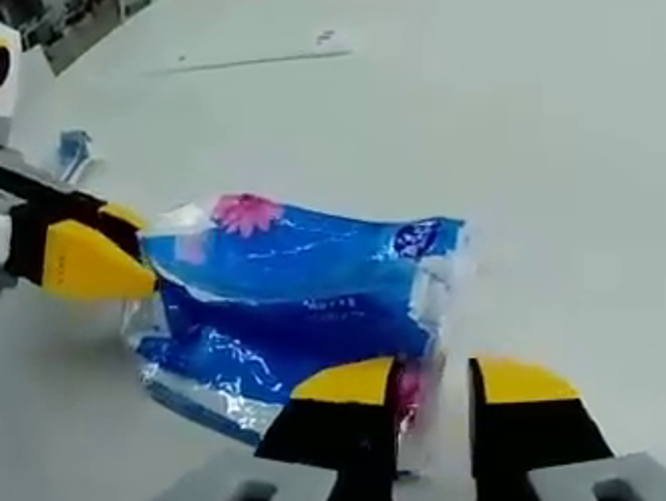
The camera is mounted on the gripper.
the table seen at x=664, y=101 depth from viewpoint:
7.0 inches.
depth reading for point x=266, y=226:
8.1 inches.
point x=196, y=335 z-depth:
6.9 inches.
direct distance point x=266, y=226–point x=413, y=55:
7.1 inches.
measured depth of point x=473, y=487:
4.6 inches.
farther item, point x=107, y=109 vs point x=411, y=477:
Point x=107, y=109.
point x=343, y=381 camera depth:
3.9 inches.
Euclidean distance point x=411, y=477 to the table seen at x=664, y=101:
9.2 inches.
